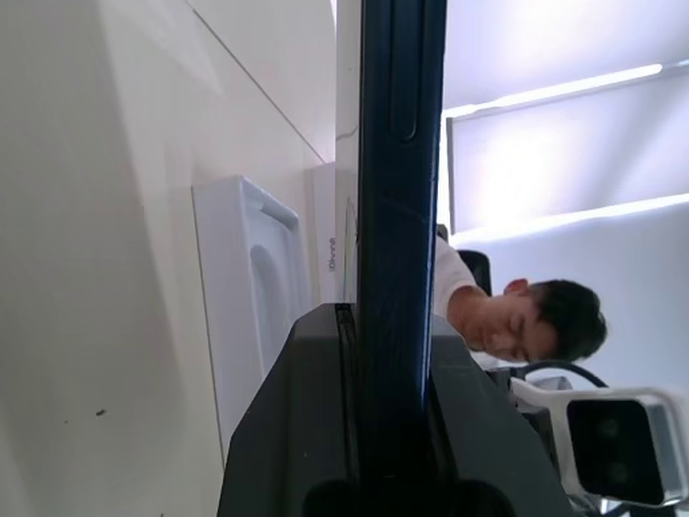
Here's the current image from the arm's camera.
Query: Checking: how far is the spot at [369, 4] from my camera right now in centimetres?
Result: 6.4 cm, roughly.
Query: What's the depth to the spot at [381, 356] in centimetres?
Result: 6.3 cm, roughly.
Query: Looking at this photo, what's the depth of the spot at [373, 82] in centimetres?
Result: I'd say 6.4 cm.
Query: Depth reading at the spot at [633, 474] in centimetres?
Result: About 21.9 cm.
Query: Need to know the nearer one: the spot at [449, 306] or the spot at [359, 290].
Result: The spot at [359, 290] is closest.
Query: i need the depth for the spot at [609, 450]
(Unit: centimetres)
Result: About 22.7 cm from the camera.
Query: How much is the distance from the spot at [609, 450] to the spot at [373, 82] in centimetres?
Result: 22.3 cm or so.
